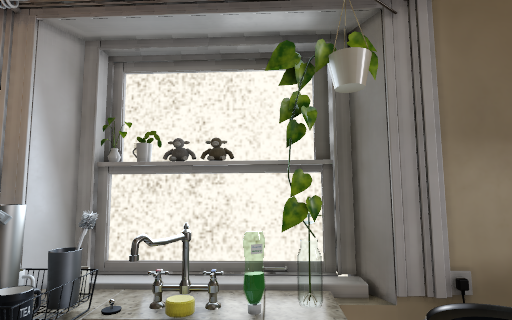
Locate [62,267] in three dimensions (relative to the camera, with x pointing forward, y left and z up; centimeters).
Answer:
(92.4, 58.1, -32.3)

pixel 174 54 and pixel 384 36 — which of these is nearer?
pixel 384 36

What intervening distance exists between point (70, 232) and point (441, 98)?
5.370 ft

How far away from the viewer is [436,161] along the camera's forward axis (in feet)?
3.714

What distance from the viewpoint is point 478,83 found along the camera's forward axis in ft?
3.888

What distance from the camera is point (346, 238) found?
4.317 feet

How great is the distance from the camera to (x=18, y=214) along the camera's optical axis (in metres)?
0.878

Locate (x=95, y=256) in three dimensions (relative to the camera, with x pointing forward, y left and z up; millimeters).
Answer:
(1379, 719, -432)

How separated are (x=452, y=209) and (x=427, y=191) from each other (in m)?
0.118

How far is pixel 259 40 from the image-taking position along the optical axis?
1.424 meters

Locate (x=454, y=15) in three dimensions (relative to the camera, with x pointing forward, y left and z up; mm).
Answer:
(1217, -785, 571)

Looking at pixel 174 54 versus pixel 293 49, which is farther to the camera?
pixel 174 54

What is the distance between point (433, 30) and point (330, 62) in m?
0.494

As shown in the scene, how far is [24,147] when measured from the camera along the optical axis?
1.220 metres

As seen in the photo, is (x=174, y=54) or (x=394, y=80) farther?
(x=174, y=54)

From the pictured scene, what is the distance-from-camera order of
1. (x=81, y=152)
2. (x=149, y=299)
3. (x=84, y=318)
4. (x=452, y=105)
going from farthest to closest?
1. (x=81, y=152)
2. (x=452, y=105)
3. (x=149, y=299)
4. (x=84, y=318)

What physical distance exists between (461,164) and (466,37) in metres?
0.502

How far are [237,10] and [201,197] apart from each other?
5.490 feet

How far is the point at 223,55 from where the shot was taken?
150.3 centimetres

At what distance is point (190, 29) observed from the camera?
1368 mm

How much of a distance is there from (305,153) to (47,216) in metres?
1.856

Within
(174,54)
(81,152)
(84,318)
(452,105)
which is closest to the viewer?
(84,318)

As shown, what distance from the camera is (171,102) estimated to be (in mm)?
2684
